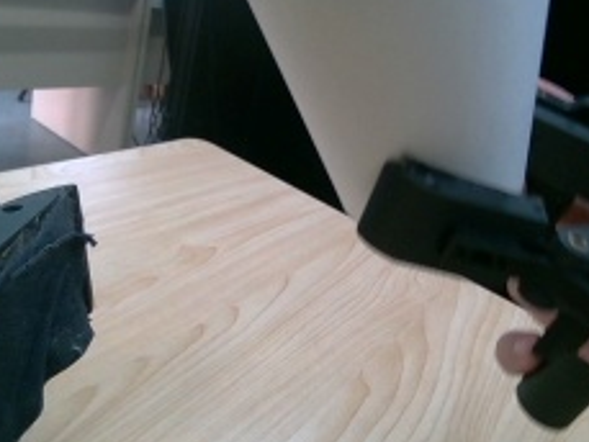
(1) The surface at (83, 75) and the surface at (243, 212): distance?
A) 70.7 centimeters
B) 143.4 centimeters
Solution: B
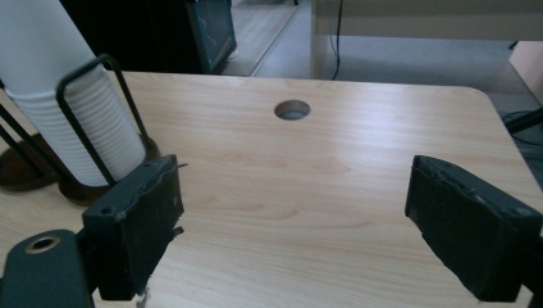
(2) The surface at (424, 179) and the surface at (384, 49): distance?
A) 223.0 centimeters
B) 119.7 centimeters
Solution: A
